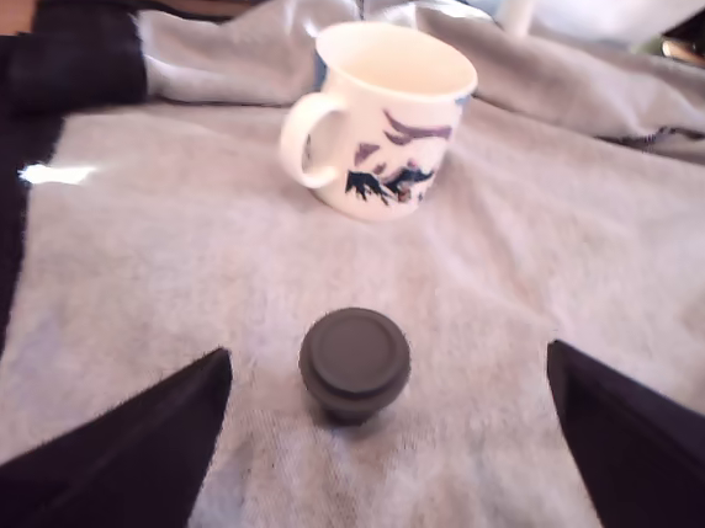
How do the grey cloth and the grey coffee capsule compare, which is closer to the camera? The grey coffee capsule
What depth would a depth sensor at the camera report for the blue coffee cup, in cm? 25.5cm
Grasp planning: width of the blue coffee cup, in cm? 7.0cm
how long the blue coffee cup is, in cm? 10.4cm
